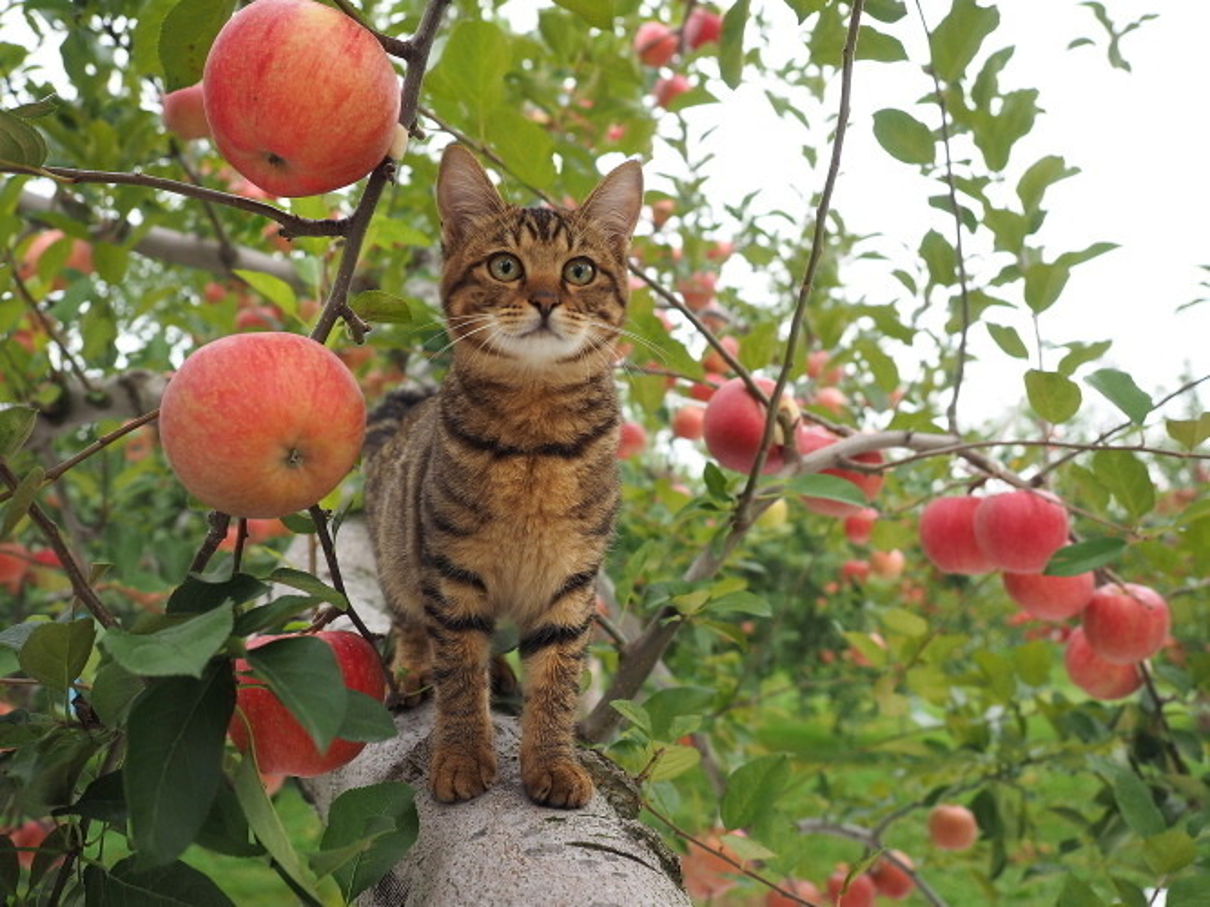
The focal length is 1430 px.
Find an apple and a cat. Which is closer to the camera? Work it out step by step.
Apple: pixel (262, 421), depth: about 58.1 cm
Cat: pixel (507, 472), depth: about 77.1 cm
Comparison: 58.1 < 77.1
Answer: apple
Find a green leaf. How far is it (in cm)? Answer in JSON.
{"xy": [176, 759], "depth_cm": 51.9}
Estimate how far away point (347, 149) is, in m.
0.610
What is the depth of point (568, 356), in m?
0.796
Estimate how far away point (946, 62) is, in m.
0.823
